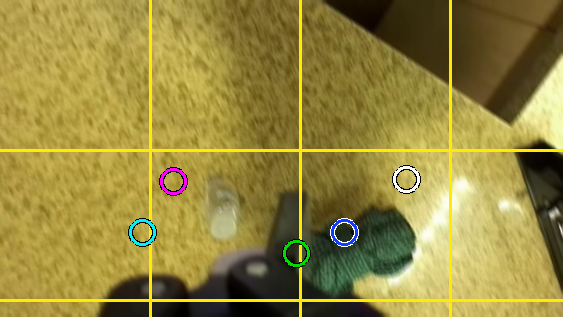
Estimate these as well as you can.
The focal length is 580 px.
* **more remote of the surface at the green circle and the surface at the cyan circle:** surface at the cyan circle
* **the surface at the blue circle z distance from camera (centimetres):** 66.8
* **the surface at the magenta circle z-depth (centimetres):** 64.3
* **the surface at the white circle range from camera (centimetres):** 67.7
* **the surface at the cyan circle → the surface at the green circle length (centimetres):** 55.9
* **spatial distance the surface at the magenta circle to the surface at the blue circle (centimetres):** 19.8
